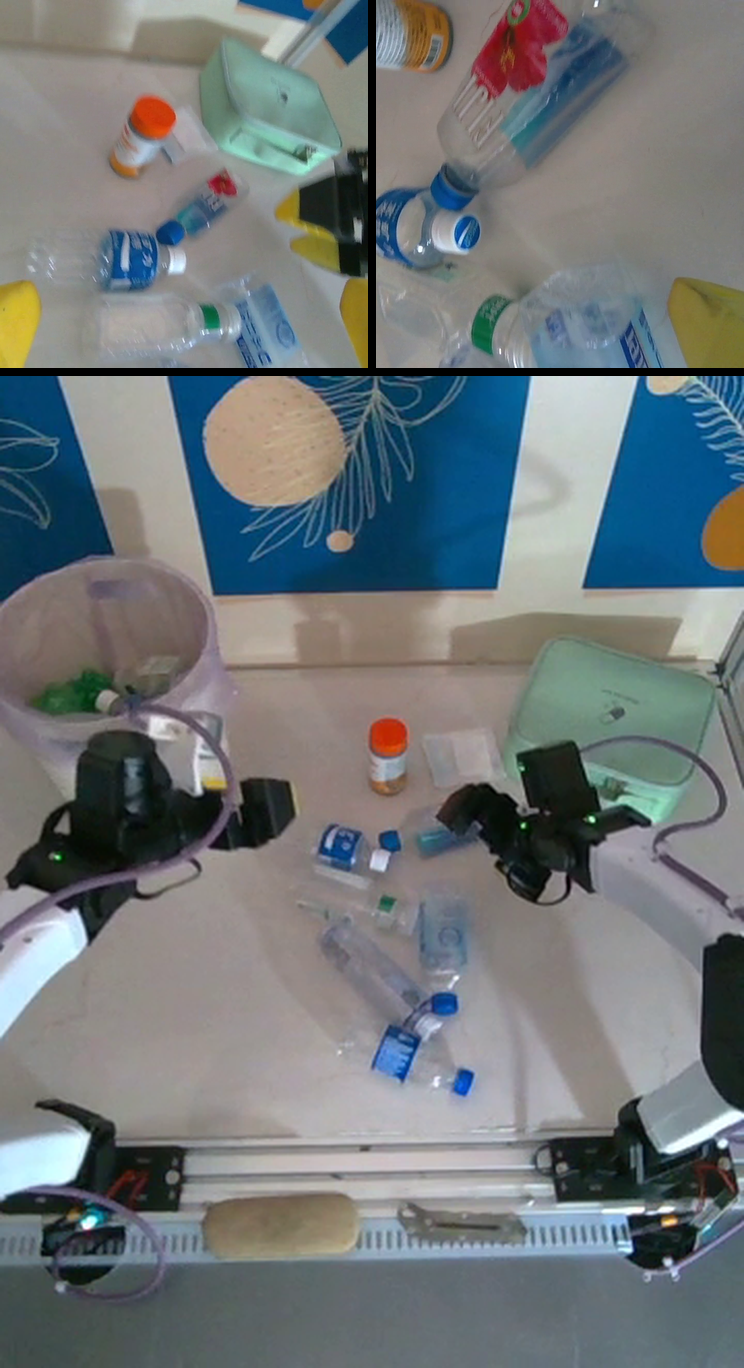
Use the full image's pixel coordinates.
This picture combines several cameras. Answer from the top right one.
TCP approach offset of the green-collared bottle at (492, 325): 64 mm.
gripper advance to level with the blue-labelled bottle at (391, 225): 110 mm.
end-effector offset to the red-labelled bottle at (533, 101): 6 mm to the right / 44 mm up / 74 mm forward.
jaw alignment to the green-collared bottle at (492, 325): 17 mm to the left / 97 mm down.
gripper lateral delta to the blue-labelled bottle at (391, 225): 92 mm to the left.
